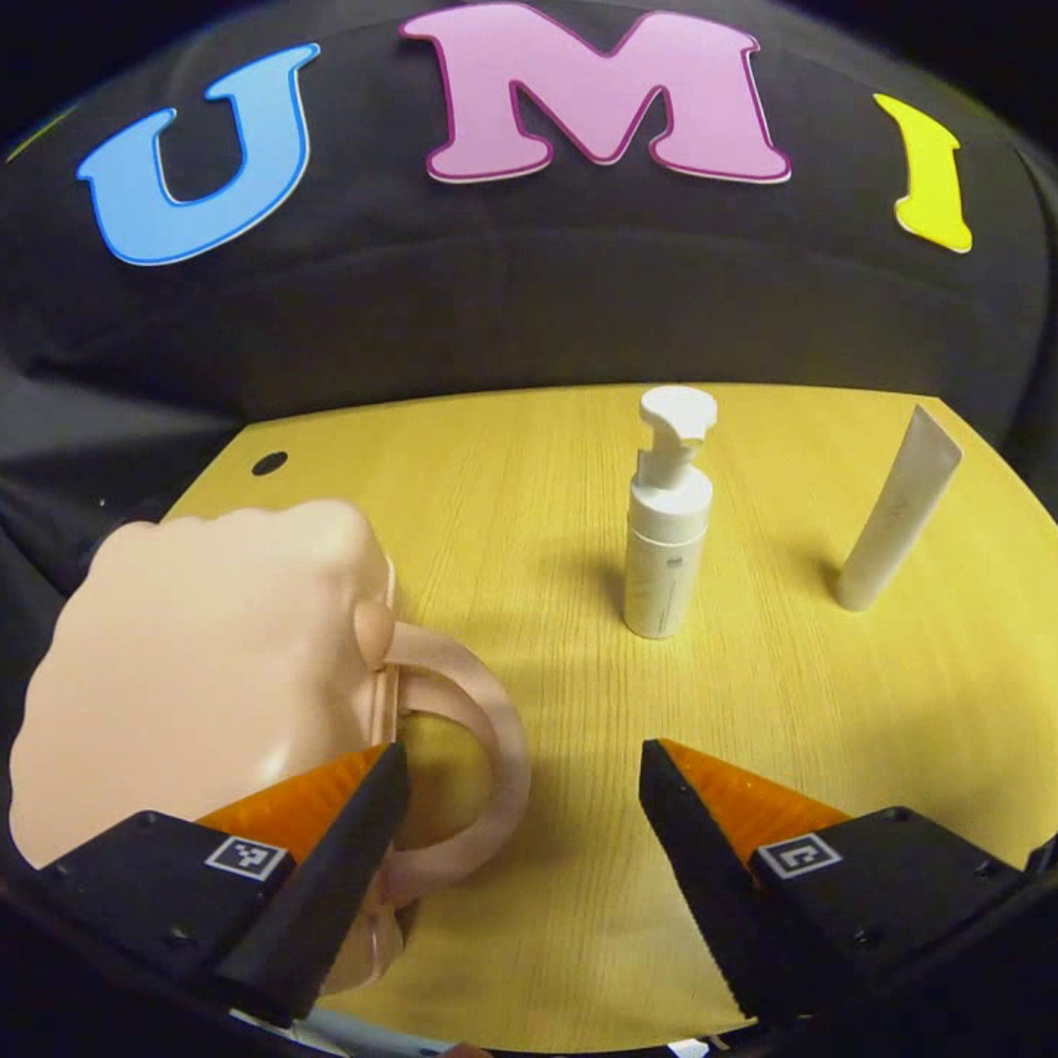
the white pump bottle grip opening	4 centimeters
distance camera to the white tube @ 926,460	20 centimeters
